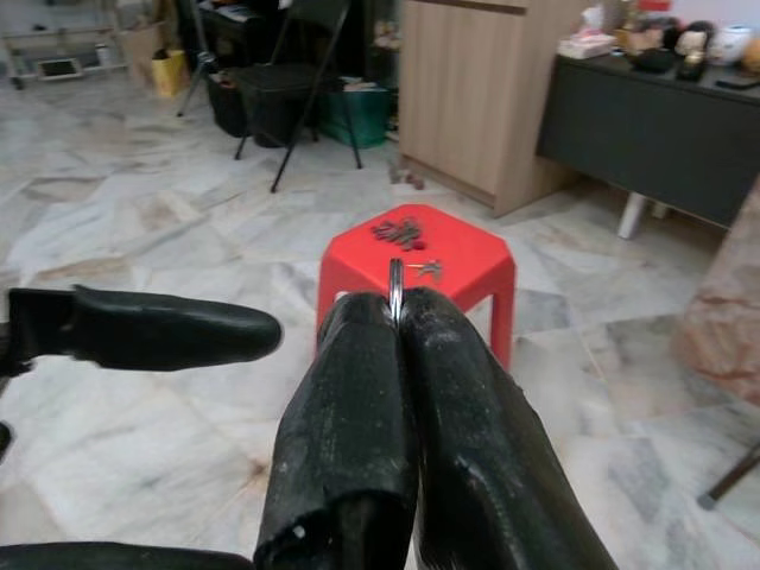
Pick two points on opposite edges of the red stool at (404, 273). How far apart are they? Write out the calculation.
Physical span: about 36.3 cm
Endpoints: (323, 256), (513, 297)
Span in the image = sqrt((513 - 323)^2 + (297 - 256)^2) = 194 px
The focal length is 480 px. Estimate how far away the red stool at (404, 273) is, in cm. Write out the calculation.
Depth = focal length * physical span / span in the image = 480 * 36.3 / 194 = 89.8 cm
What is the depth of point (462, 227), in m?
0.908
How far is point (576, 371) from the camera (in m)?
1.194
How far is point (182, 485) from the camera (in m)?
0.946
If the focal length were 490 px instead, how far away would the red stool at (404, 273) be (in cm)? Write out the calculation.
Depth = focal length * physical span / span in the image = 490 * 36.3 / 194 = 91.7 cm
